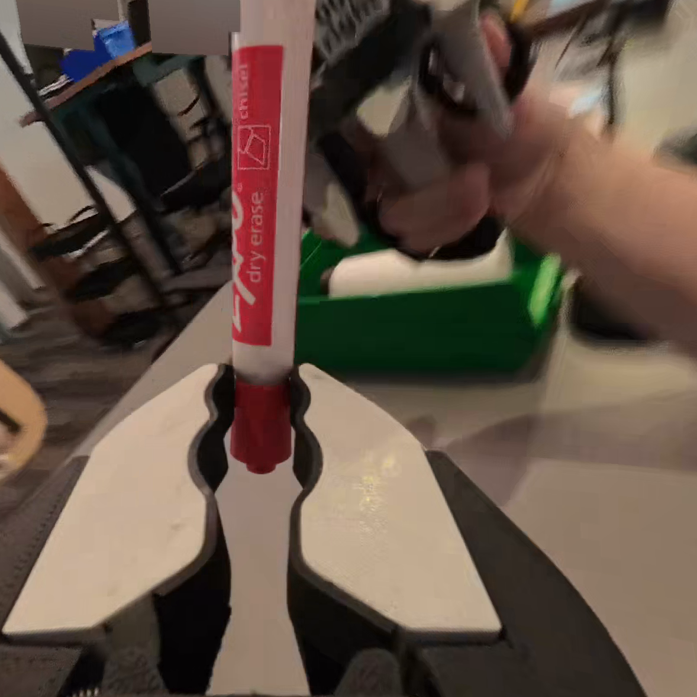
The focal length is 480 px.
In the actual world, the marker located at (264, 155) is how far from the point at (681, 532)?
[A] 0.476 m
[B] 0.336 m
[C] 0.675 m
[B] 0.336 m
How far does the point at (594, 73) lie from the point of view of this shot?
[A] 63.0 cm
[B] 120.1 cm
[B] 120.1 cm
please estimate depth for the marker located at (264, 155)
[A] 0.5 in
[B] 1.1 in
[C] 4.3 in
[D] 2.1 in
[C] 4.3 in
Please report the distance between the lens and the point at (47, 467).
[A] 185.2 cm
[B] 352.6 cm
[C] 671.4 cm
[A] 185.2 cm
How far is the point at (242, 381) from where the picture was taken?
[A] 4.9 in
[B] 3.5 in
[A] 4.9 in
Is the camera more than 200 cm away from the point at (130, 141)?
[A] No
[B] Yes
[B] Yes
